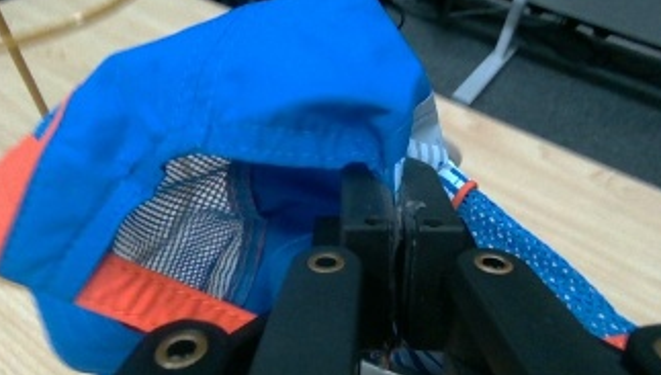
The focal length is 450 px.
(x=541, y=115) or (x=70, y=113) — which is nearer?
(x=70, y=113)

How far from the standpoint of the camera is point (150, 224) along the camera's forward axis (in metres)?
0.124

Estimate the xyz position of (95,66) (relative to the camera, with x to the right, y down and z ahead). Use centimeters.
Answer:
(-25.1, -12.9, 47.4)

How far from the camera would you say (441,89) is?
1541mm

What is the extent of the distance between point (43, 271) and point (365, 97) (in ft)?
0.262

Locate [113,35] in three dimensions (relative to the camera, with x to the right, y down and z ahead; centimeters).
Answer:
(-25.3, -17.7, 51.5)

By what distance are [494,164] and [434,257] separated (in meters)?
0.361

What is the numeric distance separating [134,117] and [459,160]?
348mm

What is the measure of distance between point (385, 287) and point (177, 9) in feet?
1.917

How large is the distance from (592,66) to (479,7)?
526mm

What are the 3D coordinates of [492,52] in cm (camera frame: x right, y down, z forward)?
(64.5, -53.9, 174.0)

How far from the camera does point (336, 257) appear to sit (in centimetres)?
7.3

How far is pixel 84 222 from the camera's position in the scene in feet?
0.326

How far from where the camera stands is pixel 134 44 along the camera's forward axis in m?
0.509

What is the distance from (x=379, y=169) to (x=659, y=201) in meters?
0.406

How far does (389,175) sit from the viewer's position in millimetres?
104

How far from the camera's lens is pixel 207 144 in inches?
3.93

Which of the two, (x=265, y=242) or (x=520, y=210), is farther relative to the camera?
(x=520, y=210)

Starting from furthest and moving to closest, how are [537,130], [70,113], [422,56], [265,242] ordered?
[422,56] > [537,130] > [265,242] > [70,113]

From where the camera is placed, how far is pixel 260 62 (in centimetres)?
10.8

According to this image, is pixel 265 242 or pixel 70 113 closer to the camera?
pixel 70 113

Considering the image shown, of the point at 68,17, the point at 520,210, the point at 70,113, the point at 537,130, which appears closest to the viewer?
the point at 70,113

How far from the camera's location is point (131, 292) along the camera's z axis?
3.84 inches
